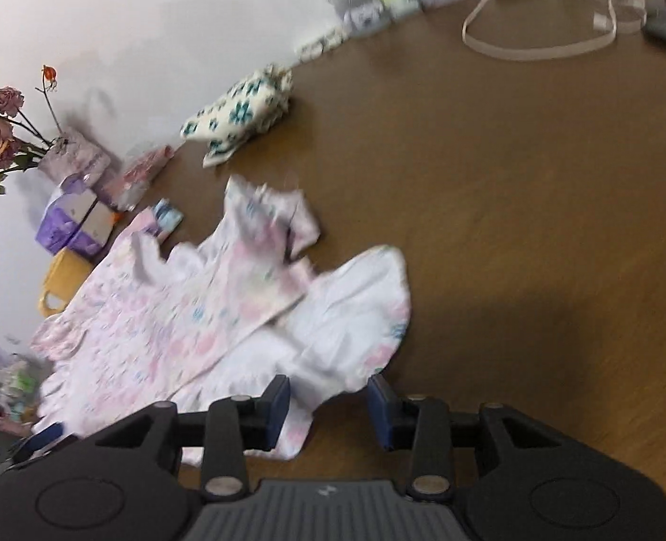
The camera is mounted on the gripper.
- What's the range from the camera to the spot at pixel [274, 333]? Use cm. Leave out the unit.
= 19.1
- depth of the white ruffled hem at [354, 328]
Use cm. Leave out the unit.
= 17.0
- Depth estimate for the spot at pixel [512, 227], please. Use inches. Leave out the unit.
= 7.3
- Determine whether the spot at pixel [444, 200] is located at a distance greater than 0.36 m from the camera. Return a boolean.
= False
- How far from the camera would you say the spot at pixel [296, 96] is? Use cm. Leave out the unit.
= 48.6
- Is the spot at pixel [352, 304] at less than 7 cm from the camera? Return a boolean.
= False
